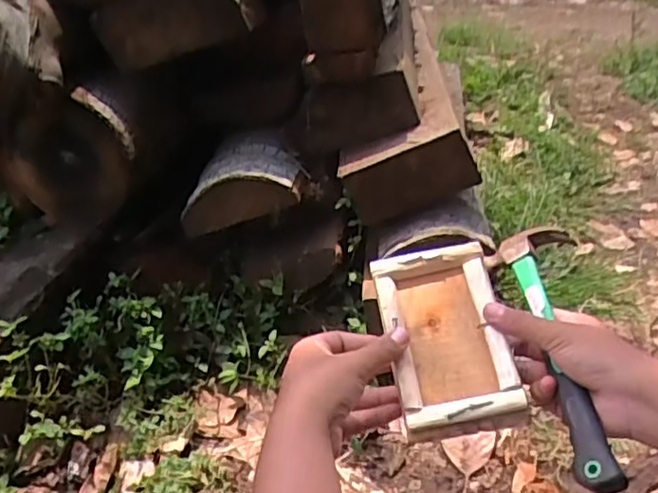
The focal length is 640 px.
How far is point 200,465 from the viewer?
1.019 m

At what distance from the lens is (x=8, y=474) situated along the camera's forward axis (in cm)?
96.6

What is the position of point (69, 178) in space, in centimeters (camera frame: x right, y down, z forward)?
(-45.8, -12.0, 113.3)

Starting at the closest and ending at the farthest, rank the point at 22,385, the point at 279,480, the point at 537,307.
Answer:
the point at 279,480 < the point at 537,307 < the point at 22,385

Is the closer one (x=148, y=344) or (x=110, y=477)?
(x=110, y=477)

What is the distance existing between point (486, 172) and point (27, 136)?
5.446 ft

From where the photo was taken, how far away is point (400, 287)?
575mm

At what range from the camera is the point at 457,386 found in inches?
20.47

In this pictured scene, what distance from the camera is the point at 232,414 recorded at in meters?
1.167

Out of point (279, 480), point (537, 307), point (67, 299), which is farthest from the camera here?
point (67, 299)

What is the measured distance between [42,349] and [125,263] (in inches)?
12.55

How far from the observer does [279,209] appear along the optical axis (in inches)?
45.65

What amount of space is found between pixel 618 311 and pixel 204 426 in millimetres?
1022

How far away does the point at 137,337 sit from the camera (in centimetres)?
114.8

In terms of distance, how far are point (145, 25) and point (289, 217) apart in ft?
1.335

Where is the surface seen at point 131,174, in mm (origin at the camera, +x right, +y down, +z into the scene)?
(-347, -126, 1126)

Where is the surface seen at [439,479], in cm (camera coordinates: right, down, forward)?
(18.4, 38.7, 106.7)

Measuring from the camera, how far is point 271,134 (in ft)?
4.138

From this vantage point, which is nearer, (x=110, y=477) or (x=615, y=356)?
(x=615, y=356)

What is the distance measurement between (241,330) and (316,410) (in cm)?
77.2

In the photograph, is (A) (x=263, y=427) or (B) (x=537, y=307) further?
(A) (x=263, y=427)

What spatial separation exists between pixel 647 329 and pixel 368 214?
2.636 feet

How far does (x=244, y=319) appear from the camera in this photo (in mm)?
1235
